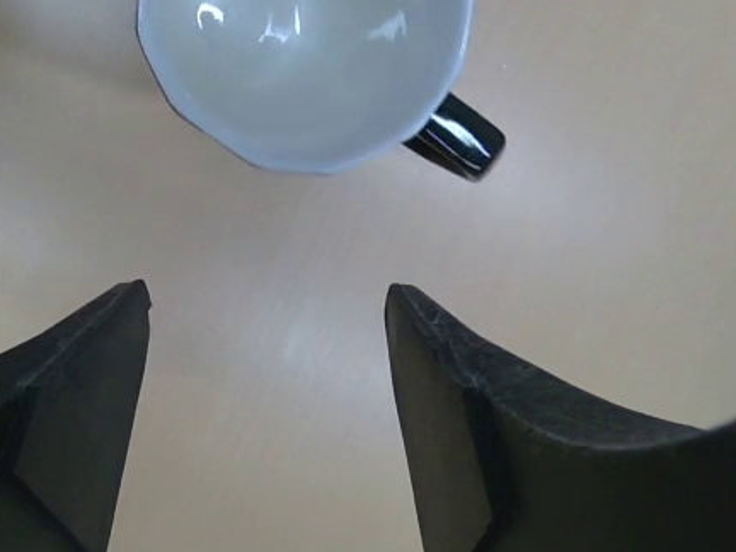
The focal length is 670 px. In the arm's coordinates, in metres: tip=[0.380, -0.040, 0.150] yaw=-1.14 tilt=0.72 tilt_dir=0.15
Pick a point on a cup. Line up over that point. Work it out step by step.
Cup: at (305, 9)
Where the gripper would land: (205, 200)
Error right in the image ≈ 0.041 m
Error up in the image ≈ 0.076 m
Image right, in the arm's axes = (cos(yaw), sin(yaw)) = (cos(-1.14), sin(-1.14)) = (0.418, -0.909)
Image up, in the arm's axes = (-sin(yaw), cos(yaw)) = (0.909, 0.418)
Move = error right × image right + error up × image up = 0.041 × (0.418, -0.909) + 0.076 × (0.909, 0.418) = (0.086, -0.006) m
New position = tip + move = (0.380, -0.040) + (0.086, -0.006) = (0.466, -0.046) m
Length of the move = √(0.086² + (-0.006)²) = 0.086 m
Lined up before the move (within 0.02 m)? 0.086 ≥ 0.02, so no
